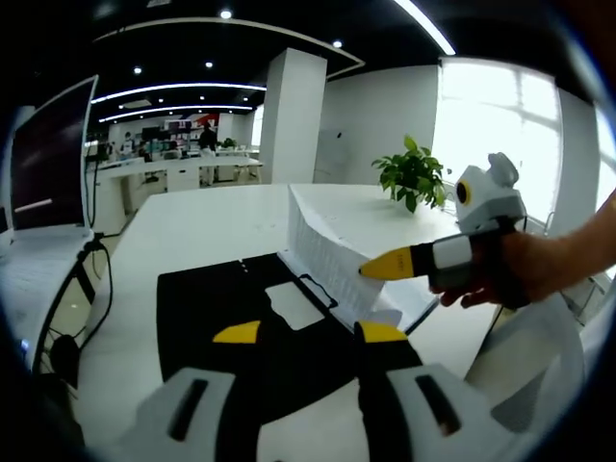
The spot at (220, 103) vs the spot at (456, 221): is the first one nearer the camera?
No
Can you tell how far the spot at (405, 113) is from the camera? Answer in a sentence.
In camera coordinates, the spot at (405, 113) has a depth of 7.6 feet.
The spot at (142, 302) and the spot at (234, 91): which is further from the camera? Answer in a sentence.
Between the spot at (142, 302) and the spot at (234, 91), the greater distance from the camera belongs to the spot at (234, 91).
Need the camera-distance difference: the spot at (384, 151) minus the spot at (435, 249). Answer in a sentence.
In this image, the spot at (384, 151) is behind the spot at (435, 249) by roughly 8.4 feet.
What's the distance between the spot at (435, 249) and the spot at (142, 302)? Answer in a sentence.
The vector from the spot at (435, 249) to the spot at (142, 302) has a length of 1.4 feet.
